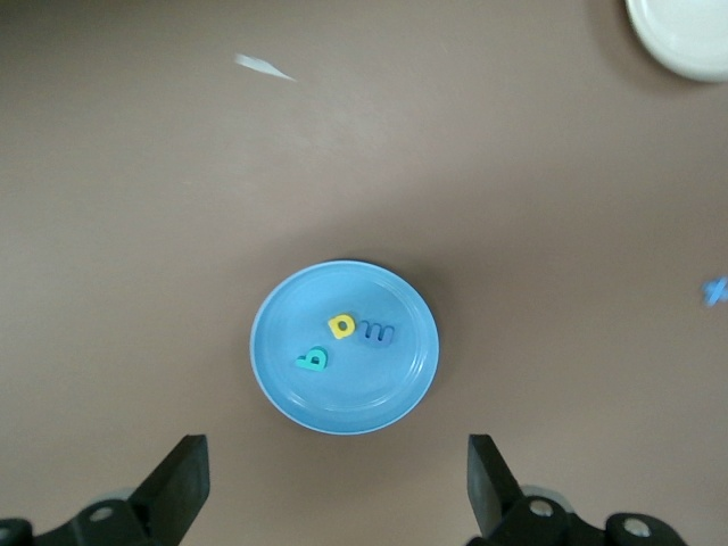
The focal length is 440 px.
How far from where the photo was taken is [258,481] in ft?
1.72

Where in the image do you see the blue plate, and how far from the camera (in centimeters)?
[340,397], 49.5 centimeters

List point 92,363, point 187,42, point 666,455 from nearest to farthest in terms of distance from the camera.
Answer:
point 187,42 → point 92,363 → point 666,455

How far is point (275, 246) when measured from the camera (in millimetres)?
463

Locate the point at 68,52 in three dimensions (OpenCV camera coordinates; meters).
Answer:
(-0.284, -0.214, 0.415)

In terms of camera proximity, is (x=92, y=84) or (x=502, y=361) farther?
(x=502, y=361)

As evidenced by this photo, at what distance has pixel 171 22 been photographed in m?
0.41

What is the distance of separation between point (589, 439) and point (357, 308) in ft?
1.07

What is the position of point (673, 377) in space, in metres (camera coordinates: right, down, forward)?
(0.360, 0.117, 0.513)

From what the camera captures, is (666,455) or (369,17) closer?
(369,17)

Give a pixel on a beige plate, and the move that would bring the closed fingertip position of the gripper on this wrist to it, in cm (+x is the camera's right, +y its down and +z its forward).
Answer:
[683, 35], offset (32.0, -30.0, 26.5)

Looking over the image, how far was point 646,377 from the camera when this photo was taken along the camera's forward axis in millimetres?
512

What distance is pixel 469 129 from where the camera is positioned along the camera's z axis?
44.3 centimetres

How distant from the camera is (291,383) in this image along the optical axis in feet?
1.60

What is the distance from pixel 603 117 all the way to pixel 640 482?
0.44m

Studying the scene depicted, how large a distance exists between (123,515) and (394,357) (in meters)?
0.40

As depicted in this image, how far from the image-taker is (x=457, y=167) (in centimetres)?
45.1

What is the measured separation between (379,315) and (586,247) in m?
0.24

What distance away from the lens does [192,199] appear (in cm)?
44.9
